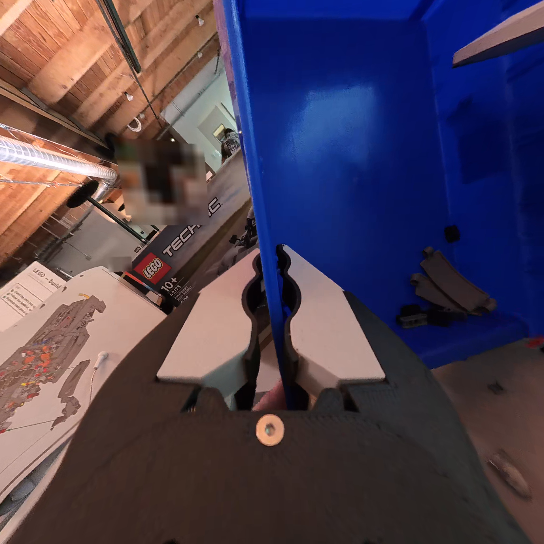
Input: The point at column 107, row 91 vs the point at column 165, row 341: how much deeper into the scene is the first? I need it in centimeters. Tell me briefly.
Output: Estimated 414 centimetres.
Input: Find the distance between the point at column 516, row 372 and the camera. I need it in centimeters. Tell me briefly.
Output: I'd estimate 19 centimetres.
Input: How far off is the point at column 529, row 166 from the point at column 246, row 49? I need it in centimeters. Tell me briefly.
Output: Around 22 centimetres.
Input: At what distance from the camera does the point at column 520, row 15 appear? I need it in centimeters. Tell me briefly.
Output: Somewhere near 11 centimetres.
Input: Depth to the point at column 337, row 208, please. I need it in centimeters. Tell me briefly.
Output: Depth: 19 centimetres.
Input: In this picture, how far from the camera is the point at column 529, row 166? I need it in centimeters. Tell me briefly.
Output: Close to 16 centimetres.
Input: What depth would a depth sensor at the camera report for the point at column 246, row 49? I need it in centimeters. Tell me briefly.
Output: Its depth is about 17 centimetres.
